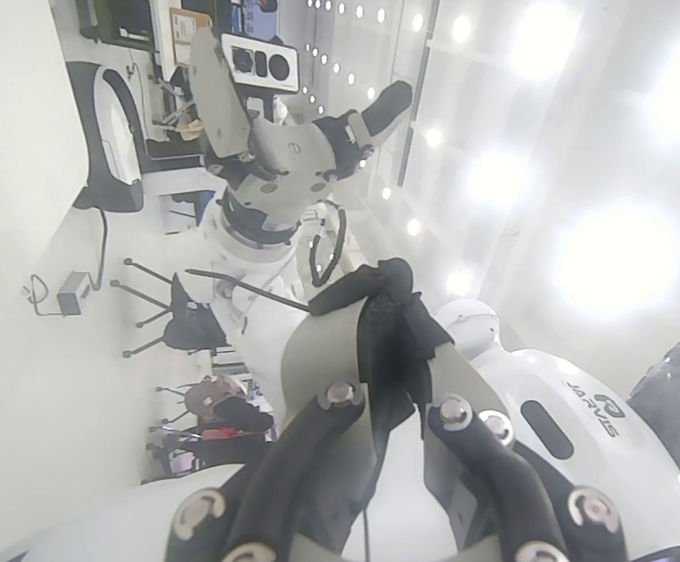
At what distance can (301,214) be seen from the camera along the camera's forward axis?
0.32 meters

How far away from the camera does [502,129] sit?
180.49 inches

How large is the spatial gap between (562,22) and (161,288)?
4683 millimetres

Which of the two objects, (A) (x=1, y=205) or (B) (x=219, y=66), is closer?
(B) (x=219, y=66)

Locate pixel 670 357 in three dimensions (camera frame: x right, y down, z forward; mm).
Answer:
(474, 109, 476)

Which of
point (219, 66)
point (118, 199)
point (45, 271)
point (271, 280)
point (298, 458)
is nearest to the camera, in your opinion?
point (298, 458)

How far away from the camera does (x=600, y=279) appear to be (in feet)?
11.48

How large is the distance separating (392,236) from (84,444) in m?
5.16

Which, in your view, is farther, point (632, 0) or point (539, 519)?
point (632, 0)

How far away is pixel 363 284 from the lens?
0.430 ft

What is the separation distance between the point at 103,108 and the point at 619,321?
13.413 ft

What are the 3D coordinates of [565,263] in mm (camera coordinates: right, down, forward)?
(2465, -178, 3890)

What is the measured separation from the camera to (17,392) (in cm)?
175.2

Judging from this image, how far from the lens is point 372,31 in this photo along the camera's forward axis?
6.58 meters

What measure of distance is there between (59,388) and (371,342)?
2405mm

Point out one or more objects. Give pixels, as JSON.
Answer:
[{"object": "zip tie", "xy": [246, 285]}]

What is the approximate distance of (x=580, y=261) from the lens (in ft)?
12.17

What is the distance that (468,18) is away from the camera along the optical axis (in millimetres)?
5105
